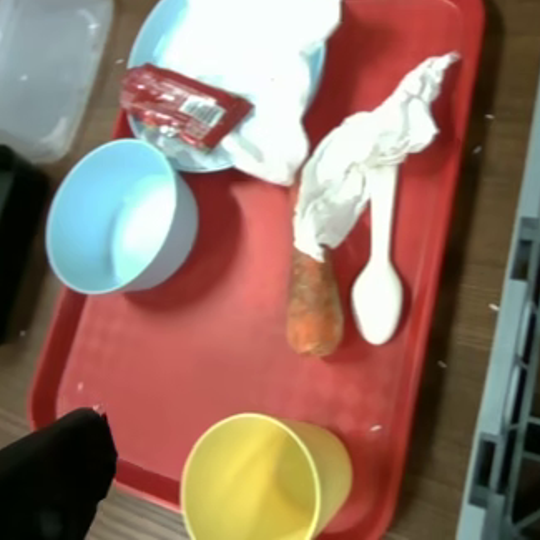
Operator: If rows were numbered upward starting from the bottom edge, which of the carrot or the yellow cup would be in a higher-numbered row?
Robot: the carrot
Operator: Suppose the image is a map with north at the bottom. Is the yellow cup north of the carrot?
Robot: yes
